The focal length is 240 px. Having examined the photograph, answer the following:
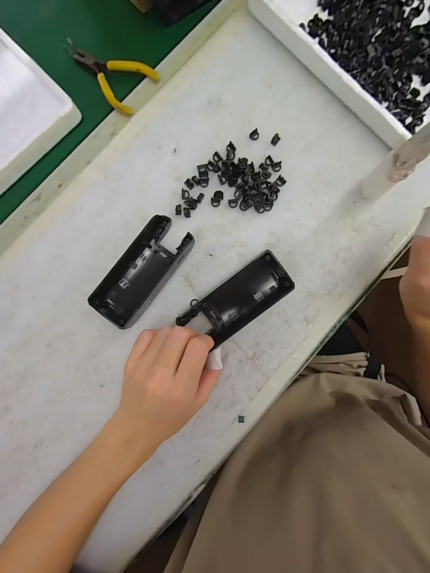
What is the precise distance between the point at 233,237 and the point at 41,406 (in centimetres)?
25.8

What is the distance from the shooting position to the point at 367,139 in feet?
0.819

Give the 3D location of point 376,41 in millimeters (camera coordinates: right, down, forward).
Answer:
(163, -247, 239)

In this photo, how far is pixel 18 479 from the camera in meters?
0.235

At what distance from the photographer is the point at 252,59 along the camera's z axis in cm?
25.8

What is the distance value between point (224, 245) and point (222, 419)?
17.3cm

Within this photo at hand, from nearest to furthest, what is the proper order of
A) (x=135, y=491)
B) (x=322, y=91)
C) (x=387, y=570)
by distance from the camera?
(x=387, y=570) → (x=135, y=491) → (x=322, y=91)

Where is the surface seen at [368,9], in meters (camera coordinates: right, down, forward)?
(0.157, -0.283, 0.241)

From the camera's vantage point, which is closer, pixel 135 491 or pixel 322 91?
pixel 135 491

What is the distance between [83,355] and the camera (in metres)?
0.238

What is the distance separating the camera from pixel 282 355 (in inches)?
9.35

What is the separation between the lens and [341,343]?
1.441 ft

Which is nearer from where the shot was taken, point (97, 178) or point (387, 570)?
point (387, 570)

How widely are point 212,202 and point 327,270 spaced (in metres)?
0.136

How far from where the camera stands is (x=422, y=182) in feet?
0.809

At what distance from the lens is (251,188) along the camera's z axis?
243mm

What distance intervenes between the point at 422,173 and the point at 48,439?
466 millimetres

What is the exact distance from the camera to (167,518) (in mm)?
228

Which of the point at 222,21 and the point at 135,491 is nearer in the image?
the point at 135,491

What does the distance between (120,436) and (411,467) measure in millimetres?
242

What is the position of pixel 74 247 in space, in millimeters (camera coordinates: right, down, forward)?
(-146, -41, 246)

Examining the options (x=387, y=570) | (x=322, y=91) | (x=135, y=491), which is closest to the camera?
(x=387, y=570)

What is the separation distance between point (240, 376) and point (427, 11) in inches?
16.51
